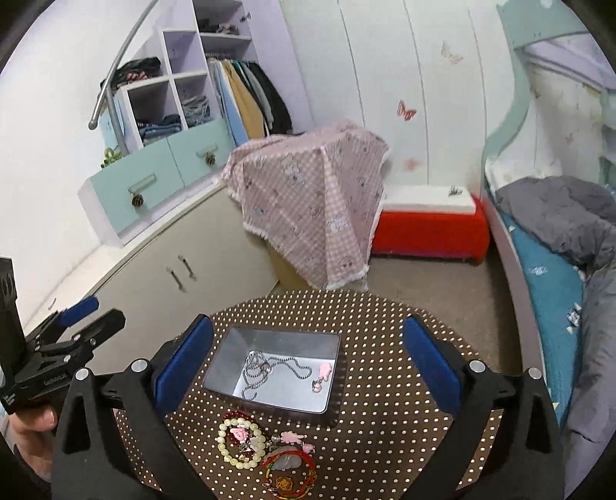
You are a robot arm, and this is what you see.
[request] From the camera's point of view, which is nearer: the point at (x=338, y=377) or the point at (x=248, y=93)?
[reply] The point at (x=338, y=377).
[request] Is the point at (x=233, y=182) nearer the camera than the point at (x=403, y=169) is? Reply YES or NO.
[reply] YES.
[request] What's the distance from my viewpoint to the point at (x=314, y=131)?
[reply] 125.6 cm.
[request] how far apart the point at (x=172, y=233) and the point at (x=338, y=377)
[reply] 78.6 cm.
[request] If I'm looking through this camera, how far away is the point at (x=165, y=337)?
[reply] 74.2 cm.
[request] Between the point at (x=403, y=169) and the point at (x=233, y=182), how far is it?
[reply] 105.4 cm.
